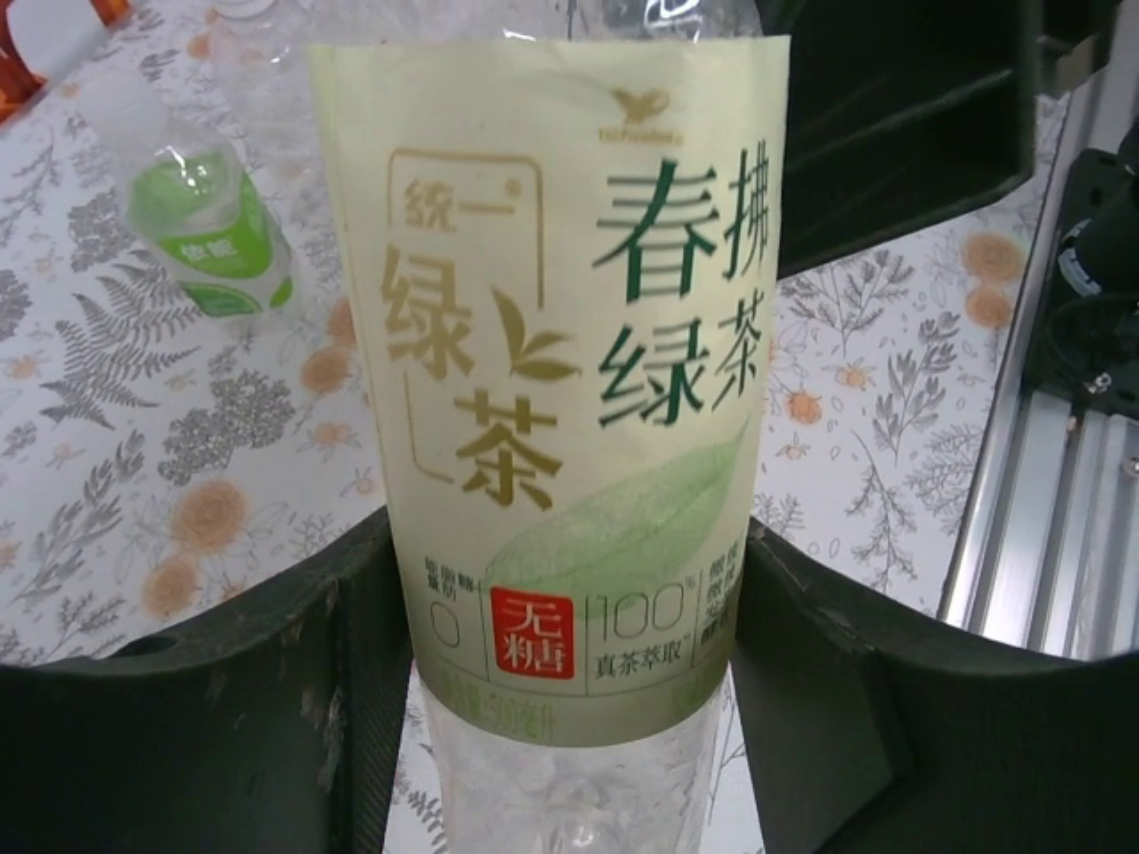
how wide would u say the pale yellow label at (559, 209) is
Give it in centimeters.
approximately 5cm
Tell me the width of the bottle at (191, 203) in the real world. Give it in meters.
approximately 0.06m
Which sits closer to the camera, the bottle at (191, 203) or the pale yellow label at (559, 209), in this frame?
the pale yellow label
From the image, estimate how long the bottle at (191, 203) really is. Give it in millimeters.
approximately 153mm
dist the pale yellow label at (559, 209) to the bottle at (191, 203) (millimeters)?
approximately 340mm
